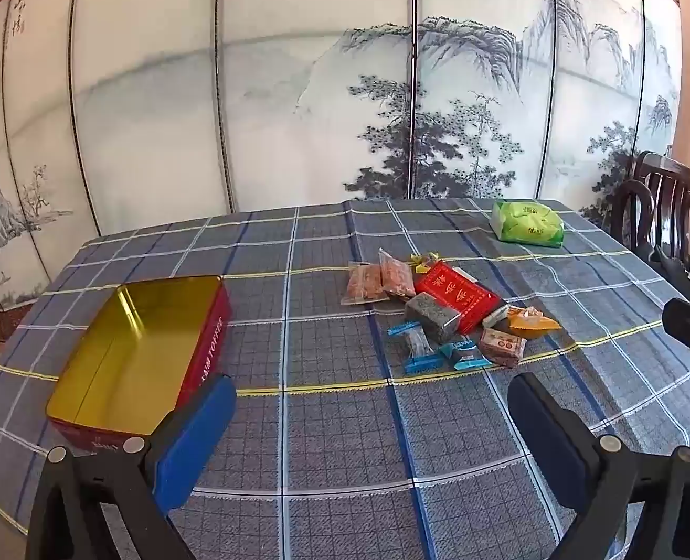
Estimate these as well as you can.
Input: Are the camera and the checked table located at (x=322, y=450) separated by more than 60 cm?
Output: no
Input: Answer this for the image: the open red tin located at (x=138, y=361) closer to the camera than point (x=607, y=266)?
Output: yes
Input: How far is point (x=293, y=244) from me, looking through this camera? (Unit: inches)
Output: I'd say 22.3 in.
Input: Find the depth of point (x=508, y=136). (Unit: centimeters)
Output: 82.4 cm.
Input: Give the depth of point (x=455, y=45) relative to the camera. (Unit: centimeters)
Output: Point (x=455, y=45) sits about 65.0 cm away.
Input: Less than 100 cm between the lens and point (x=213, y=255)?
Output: yes
